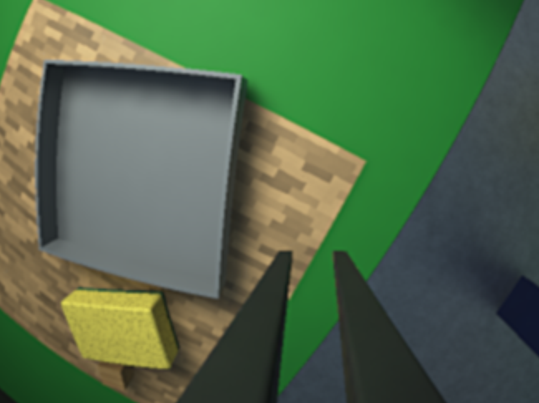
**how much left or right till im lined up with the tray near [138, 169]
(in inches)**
Left 6.3 in

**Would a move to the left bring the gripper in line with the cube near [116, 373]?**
Yep

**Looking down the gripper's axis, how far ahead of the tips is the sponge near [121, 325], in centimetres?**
About 8.9 cm

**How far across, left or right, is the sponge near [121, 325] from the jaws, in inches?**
Left 7.2 in

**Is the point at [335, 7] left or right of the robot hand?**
Right

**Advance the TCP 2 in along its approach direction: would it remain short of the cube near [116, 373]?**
Yep

